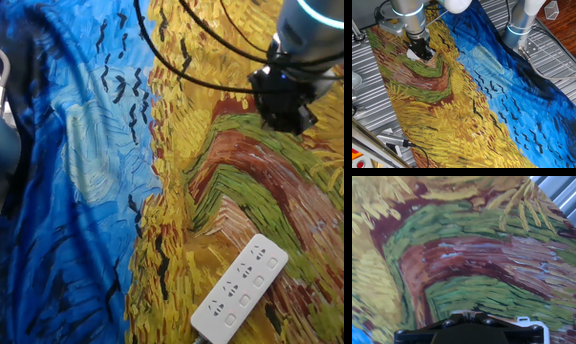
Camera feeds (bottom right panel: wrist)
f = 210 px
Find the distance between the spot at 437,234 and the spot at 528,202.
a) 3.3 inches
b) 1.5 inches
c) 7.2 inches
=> c)
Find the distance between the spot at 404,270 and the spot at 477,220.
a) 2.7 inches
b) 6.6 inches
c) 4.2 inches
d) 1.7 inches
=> b)
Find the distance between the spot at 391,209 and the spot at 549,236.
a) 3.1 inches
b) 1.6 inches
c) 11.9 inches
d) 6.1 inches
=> c)
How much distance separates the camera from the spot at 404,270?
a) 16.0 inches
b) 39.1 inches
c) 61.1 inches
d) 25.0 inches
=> a)
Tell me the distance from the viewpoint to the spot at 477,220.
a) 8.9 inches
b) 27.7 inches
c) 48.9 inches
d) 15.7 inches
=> d)
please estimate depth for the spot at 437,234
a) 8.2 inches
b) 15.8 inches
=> b)
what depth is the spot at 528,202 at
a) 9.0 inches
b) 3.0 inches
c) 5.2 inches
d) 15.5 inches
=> d)
